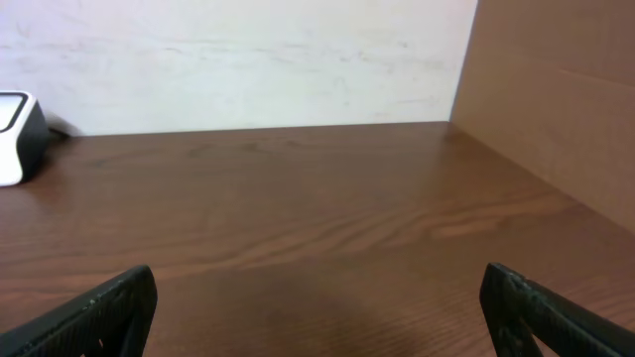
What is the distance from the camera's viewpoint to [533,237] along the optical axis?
365mm

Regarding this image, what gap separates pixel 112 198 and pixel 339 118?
1.319ft

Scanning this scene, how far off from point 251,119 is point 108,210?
0.935 feet

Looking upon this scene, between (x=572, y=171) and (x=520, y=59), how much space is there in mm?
191

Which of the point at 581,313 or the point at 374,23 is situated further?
the point at 374,23

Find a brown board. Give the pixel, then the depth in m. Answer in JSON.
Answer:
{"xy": [556, 90], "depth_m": 0.454}

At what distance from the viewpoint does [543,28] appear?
464 millimetres

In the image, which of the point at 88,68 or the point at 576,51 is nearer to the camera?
the point at 576,51

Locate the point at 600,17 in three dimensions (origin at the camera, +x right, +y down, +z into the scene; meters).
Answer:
(0.352, -0.197, 0.393)

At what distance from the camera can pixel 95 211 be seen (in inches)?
14.37

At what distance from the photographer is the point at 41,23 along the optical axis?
0.440 meters

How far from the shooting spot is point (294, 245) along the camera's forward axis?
33.4cm

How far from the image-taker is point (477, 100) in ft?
1.961

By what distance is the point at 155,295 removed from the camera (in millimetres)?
94

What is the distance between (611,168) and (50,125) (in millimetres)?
801

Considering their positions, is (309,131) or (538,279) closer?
(538,279)

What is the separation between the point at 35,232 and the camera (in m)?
0.333

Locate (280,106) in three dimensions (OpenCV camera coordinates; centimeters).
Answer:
(-6.2, -12.8, 58.3)
